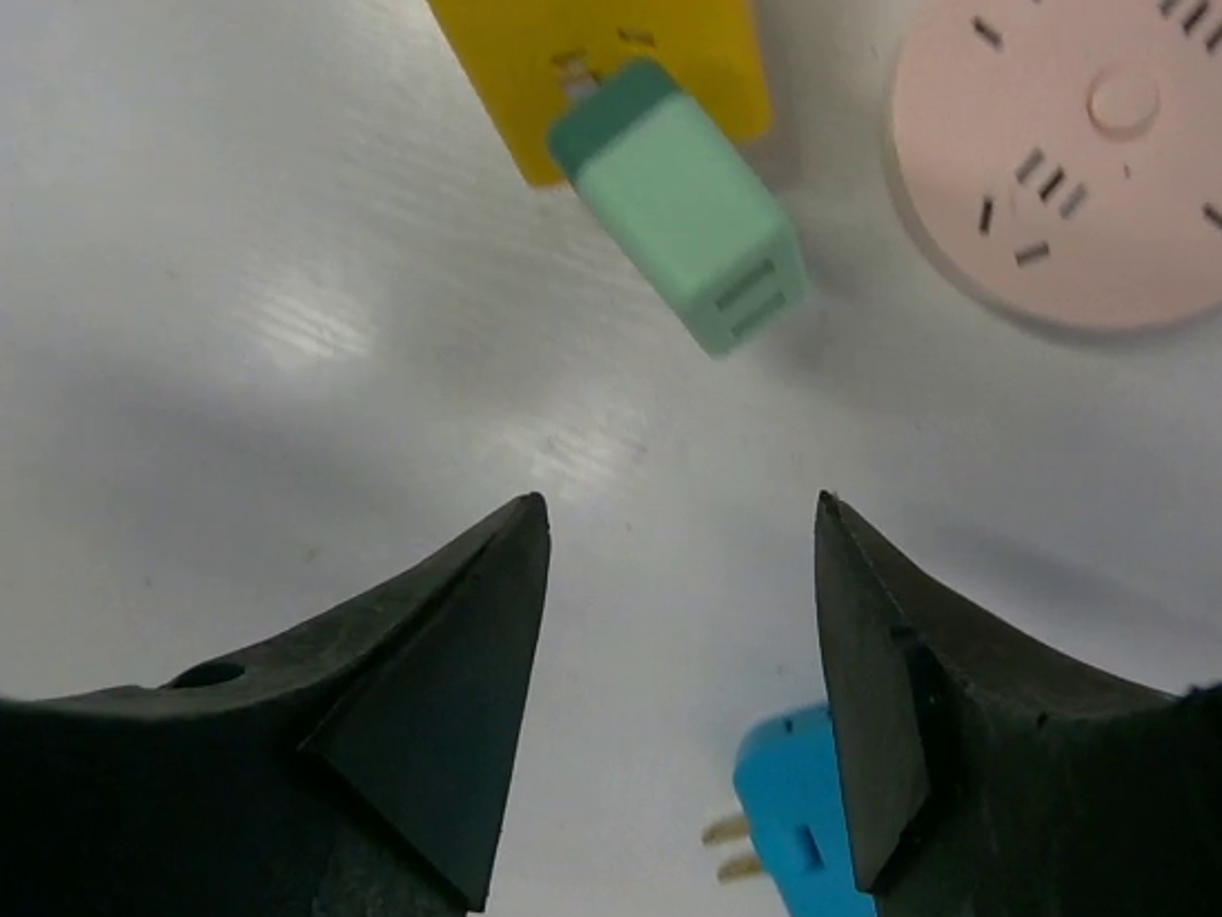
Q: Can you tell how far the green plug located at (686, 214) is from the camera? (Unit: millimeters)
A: 148
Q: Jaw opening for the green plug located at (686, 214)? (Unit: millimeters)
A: 25
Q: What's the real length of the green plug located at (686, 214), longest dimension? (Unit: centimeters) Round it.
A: 5
